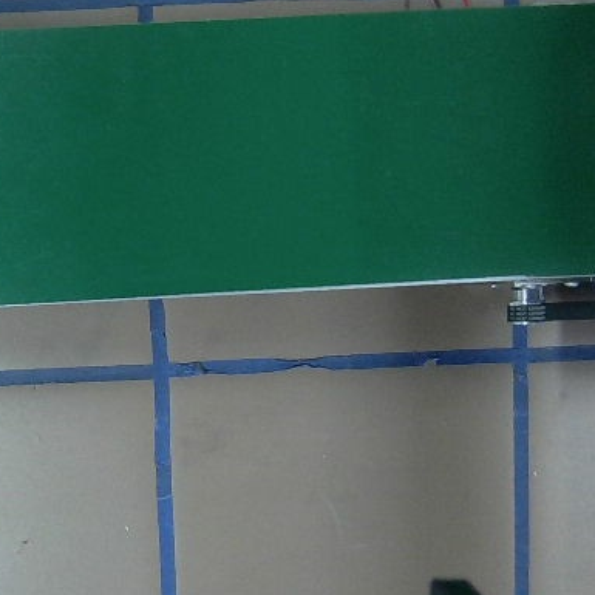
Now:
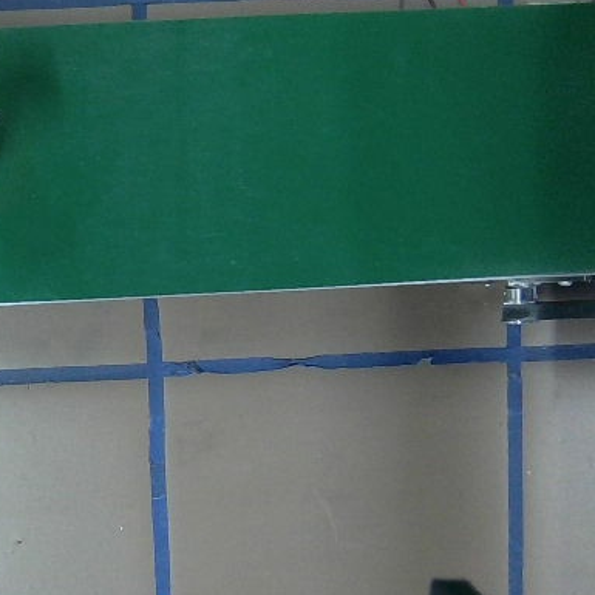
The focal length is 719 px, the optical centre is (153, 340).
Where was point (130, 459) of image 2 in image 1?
[136, 460]
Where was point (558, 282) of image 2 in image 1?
[564, 283]
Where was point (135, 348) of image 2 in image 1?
[141, 349]
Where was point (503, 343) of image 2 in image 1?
[509, 344]
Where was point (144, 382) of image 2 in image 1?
[150, 383]
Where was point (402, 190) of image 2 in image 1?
[408, 191]
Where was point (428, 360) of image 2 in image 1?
[435, 361]
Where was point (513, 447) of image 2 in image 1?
[519, 448]
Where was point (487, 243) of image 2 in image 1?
[493, 244]
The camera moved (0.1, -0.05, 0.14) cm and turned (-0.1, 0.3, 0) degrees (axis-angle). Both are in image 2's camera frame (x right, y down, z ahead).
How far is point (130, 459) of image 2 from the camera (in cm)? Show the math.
Same point in image 1: (136, 460)
Lens distortion: small
Corrected for the turn = (136, 460) rotated by (0.1, -0.3, 0) degrees = (132, 459)
Shift in x = 132 - 130 = 2 px, too small to triangulate
Depth by eye ≈ 47.7 cm
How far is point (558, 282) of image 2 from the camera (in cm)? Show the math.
Same point in image 1: (564, 283)
Lens distortion: small
Corrected for the turn = (564, 283) rotated by (0.1, -0.3, 0) degrees = (559, 282)
Shift in x = 559 - 558 = 1 px, too small to triangulate
Depth by eye ≈ 41.6 cm
